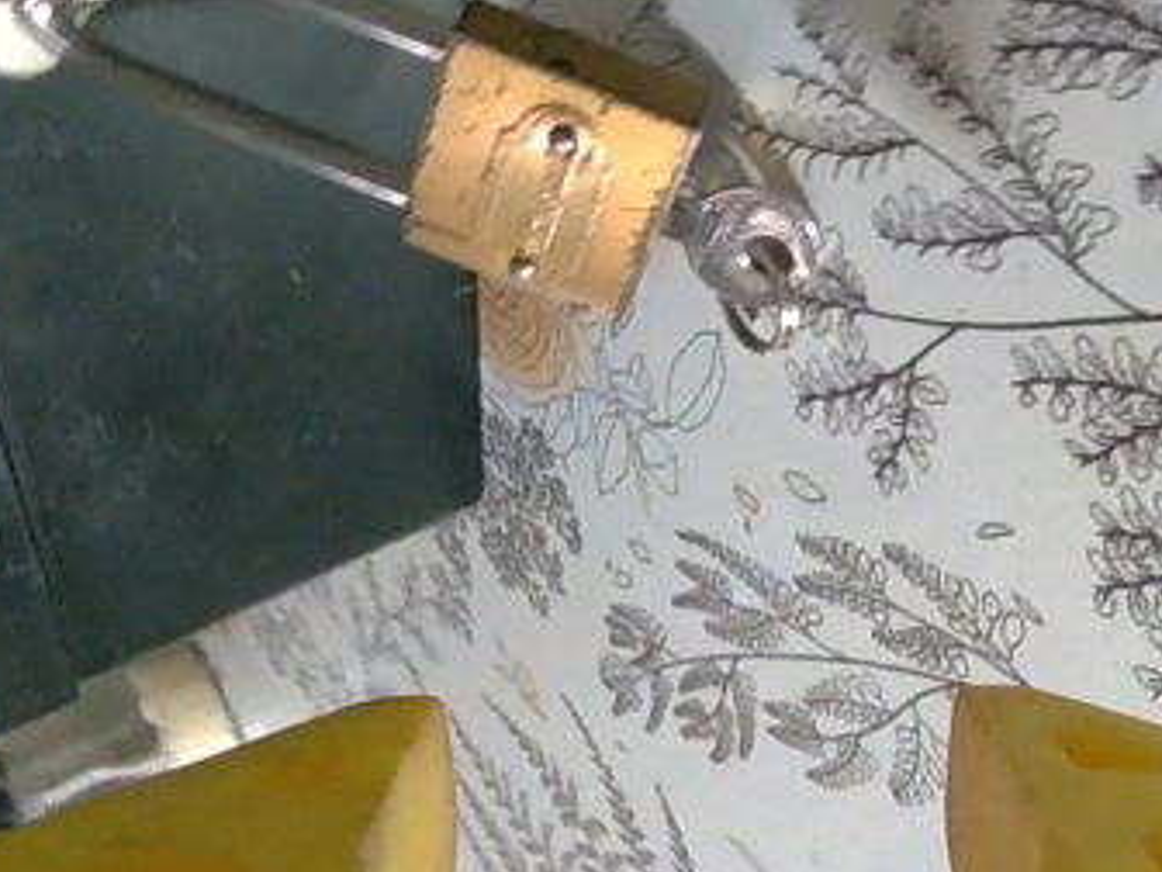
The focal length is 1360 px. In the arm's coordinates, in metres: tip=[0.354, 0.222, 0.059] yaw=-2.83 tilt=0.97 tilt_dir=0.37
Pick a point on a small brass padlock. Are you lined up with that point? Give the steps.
Small brass padlock: at (555, 188)
Spot straight below the gripper: (1126, 515)
Gap right in the picture ≈ -0.055 m
Gap up in the picture ≈ 0.017 m
Picture right, in the arm's axes = (cos(yaw), sin(yaw)) = (cos(-2.83), sin(-2.83)) = (-0.952, -0.307)
Picture up, in the arm's axes = (-sin(yaw), cos(yaw)) = (0.307, -0.952)
Move = gap right × picture right + gap up × picture up = -0.055 × (-0.952, -0.307) + 0.017 × (0.307, -0.952) = (0.058, 0.001) m
Goal = tip + move = (0.354, 0.222) + (0.058, 0.001) = (0.412, 0.223) m
Distance to move = √(0.058² + 0.001²) = 0.058 m
Lined up (within 0.02 m)? 0.058 ≥ 0.02, so no
